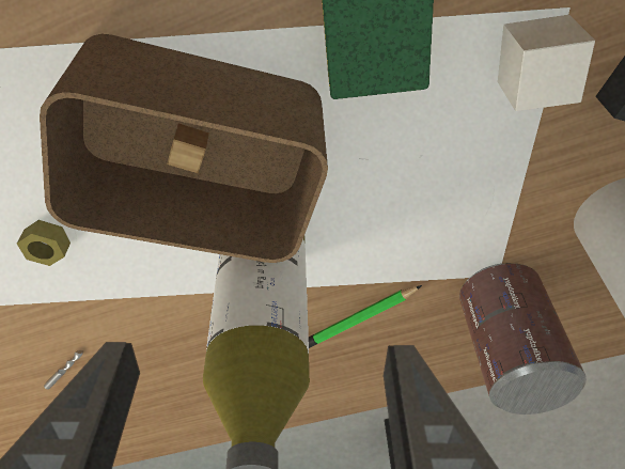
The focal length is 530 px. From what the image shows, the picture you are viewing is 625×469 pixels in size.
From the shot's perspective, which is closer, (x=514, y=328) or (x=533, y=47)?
(x=533, y=47)

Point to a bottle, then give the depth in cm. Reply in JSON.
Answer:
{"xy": [258, 358], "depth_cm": 32.5}

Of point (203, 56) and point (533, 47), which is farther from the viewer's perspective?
point (203, 56)

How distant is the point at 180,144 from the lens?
355 mm

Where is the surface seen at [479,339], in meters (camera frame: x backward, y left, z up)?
(-0.452, -0.140, -0.088)

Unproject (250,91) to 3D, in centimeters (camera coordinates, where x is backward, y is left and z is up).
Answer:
(-32.5, 3.8, 8.8)

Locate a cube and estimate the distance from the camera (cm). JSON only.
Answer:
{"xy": [544, 62], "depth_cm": 30.9}

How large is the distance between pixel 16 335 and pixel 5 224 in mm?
156

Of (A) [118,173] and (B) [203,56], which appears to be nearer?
(B) [203,56]

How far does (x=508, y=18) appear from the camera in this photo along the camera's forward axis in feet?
1.084

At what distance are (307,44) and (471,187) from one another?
175 mm

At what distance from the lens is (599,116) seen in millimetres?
382

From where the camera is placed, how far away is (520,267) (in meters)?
0.474

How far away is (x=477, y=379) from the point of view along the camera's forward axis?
61.4 cm

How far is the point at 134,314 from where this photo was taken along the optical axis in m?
0.515

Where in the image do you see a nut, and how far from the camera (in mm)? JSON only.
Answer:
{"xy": [43, 250], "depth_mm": 442}

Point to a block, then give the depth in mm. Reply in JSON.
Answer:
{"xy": [188, 149], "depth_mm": 358}

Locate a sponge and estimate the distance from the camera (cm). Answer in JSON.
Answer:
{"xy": [377, 31], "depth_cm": 30.8}

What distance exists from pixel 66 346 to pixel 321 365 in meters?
0.266

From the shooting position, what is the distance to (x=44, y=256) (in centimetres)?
43.7

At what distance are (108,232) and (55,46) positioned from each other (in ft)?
0.397

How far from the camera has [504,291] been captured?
455 millimetres

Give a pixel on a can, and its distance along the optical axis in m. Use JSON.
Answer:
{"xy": [519, 341], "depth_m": 0.419}
